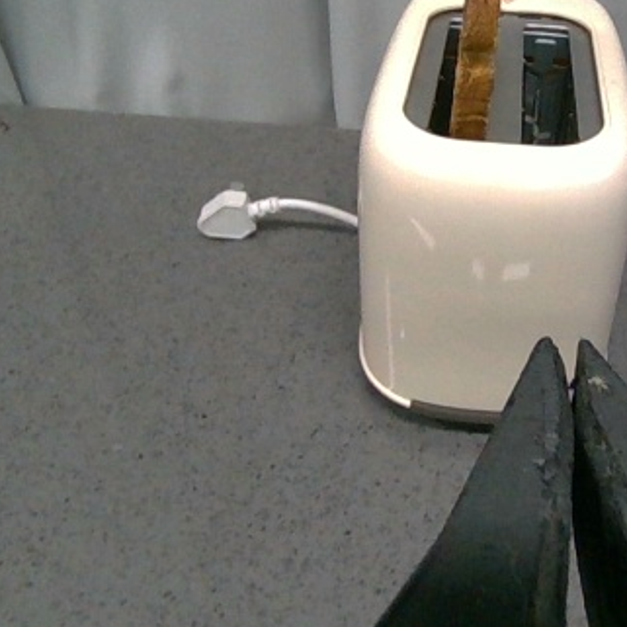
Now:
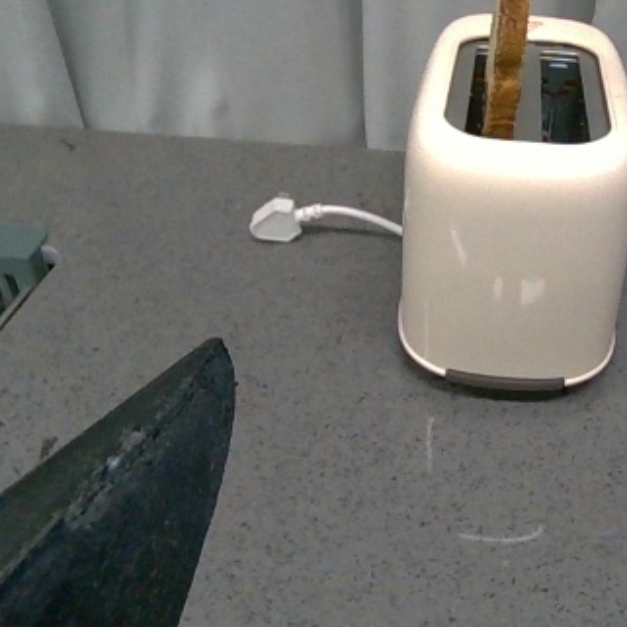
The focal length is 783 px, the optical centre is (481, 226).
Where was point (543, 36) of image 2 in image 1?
[529, 6]
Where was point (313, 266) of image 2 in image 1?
[268, 268]
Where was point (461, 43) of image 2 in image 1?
[431, 17]
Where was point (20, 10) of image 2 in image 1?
out of view
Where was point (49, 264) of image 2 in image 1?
out of view
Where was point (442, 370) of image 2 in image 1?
[407, 401]
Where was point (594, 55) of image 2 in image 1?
[587, 30]
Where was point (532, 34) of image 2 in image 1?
[515, 4]
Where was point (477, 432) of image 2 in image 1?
[446, 473]
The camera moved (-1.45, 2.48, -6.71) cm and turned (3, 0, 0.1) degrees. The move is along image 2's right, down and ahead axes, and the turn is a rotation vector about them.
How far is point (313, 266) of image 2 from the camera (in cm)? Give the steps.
Match in image 1: (268, 268)
Lens distortion: small
Without the rotation = (268, 268) rotated by (-3, 0, -0.1) degrees = (267, 310)
Parallax in x = 267 − 313 = -46 px
Pixels from centre = 267 − 481 = -214 px
Depth = (focal length × move right − pixels from centre × move ahead) ÷ parallax = (783 × (-1.45) − (-214) × (-6.71)) ÷ (-46) = (-1135.35 − 1435.94) ÷ (-46) = -2571.29 ÷ (-46) = 55.9 cm
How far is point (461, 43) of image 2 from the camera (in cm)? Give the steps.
Match in image 1: (431, 17)
Lens distortion: small
Without the rotation = (431, 17) rotated by (-3, 0, -0.1) degrees = (431, 60)
Parallax in x = 431 − 461 = -30 px
Pixels from centre = 431 − 481 = -50 px
Depth = (focal length × move right − pixels from centre × move ahead) ÷ parallax = (783 × (-1.45) − (-50) × (-6.71)) ÷ (-30) = (-1135.35 − 335.5) ÷ (-30) = -1470.85 ÷ (-30) = 49.0 cm
